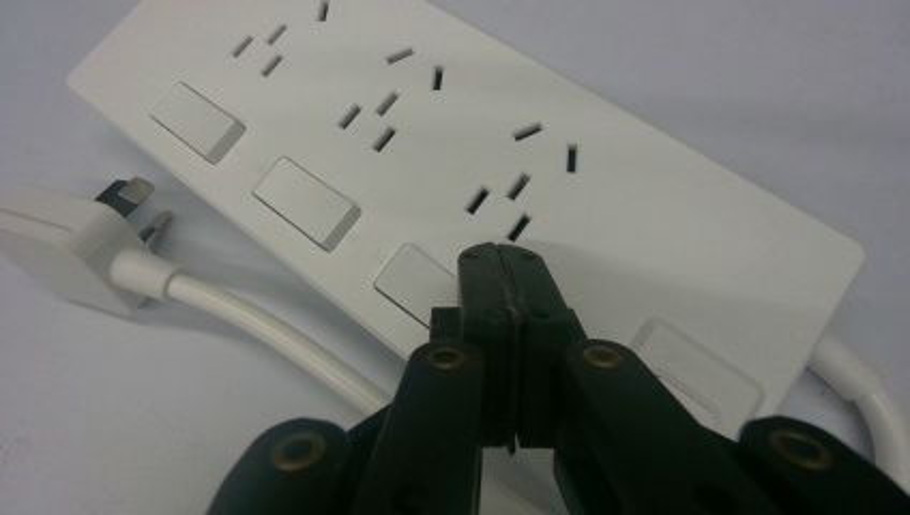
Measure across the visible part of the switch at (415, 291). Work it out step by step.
Real size ≈ 1.4 cm
Endpoints: (401, 310), (436, 263)
Size in pixels = √((436 - 401)² + (310 - 263)²) = 59 px
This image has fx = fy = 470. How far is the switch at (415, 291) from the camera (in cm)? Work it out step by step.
Depth = focal length · real size / size in pixels = 470 · 1.4 / 59 = 11.2 cm
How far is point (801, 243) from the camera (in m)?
0.107
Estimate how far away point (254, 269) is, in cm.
14.7
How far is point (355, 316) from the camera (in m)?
0.115
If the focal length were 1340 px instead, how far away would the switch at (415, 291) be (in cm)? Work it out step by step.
Depth = focal length · real size / size in pixels = 1340 · 1.4 / 59 = 31.8 cm
